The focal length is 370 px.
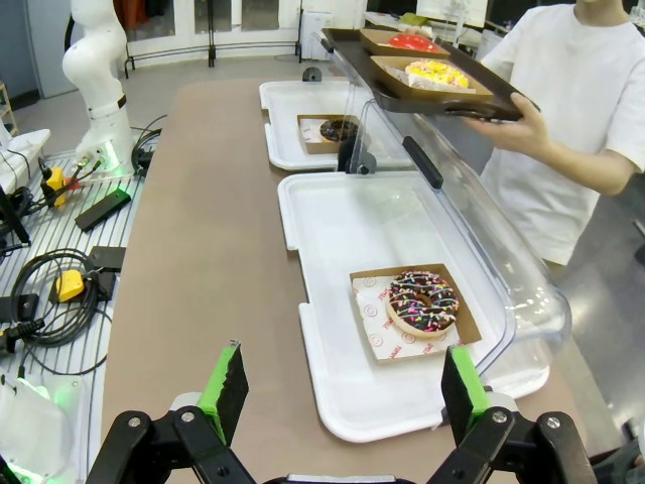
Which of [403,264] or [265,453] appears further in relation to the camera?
[403,264]

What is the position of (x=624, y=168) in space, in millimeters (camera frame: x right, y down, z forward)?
(508, -137, 455)

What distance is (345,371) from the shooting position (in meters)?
0.407

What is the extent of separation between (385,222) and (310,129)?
1.056 feet

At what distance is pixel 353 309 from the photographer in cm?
47.1

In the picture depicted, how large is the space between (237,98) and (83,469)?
0.935m

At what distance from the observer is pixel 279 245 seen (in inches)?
21.62

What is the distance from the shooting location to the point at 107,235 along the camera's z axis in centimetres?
73.7

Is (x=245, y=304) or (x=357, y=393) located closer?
(x=357, y=393)

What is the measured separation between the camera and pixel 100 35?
656mm

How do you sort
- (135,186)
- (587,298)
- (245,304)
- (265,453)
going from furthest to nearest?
(587,298)
(135,186)
(245,304)
(265,453)

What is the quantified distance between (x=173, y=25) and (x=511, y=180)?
14.644 ft

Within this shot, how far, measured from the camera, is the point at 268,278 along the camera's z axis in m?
0.504

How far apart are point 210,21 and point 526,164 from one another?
14.075 feet

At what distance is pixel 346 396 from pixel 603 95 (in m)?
0.655

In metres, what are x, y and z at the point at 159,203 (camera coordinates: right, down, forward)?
(-0.291, -0.084, 0.605)

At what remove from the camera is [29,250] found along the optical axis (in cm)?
68.1

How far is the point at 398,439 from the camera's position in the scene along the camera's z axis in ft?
1.171

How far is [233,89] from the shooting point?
3.220 feet

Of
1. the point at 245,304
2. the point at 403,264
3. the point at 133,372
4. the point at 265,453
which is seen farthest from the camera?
the point at 403,264

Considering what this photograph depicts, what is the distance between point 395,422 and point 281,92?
89.2 centimetres

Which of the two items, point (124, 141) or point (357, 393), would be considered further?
point (124, 141)

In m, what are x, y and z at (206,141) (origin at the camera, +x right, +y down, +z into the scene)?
(-0.260, -0.240, 0.760)
